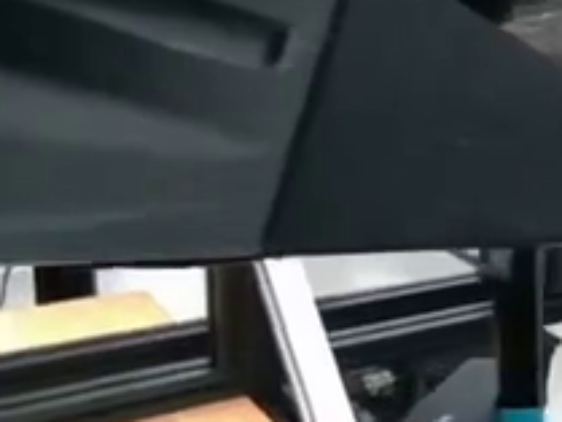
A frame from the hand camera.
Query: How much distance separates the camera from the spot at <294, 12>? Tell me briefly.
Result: Estimated at 2.9 inches.
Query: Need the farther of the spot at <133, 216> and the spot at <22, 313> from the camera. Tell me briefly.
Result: That would be the spot at <22, 313>.
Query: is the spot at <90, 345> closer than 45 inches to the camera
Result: Yes
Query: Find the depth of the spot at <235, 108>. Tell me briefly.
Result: 3.0 inches or so.
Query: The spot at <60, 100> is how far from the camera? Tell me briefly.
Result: Depth: 3.0 inches.
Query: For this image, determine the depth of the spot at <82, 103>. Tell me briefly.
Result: 3.0 inches or so.
